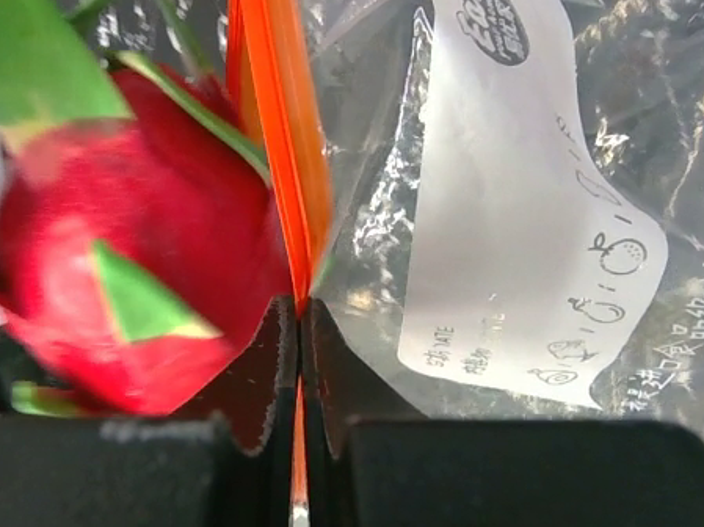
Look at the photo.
Tell me how far into the scene pixel (108, 268) sits, measured from the camera. Give it in centimeters.
14.5

Which has the larger depth value, pixel (159, 323) or pixel (599, 154)?
pixel (599, 154)

Of pixel (39, 297) and pixel (565, 433), which is a longer way from the camera?
pixel (39, 297)

i need the depth for pixel (188, 305)
Give it in centimeters.
15.4

So how far away from us is pixel (185, 273) in this picture (centimeters)?
15.3

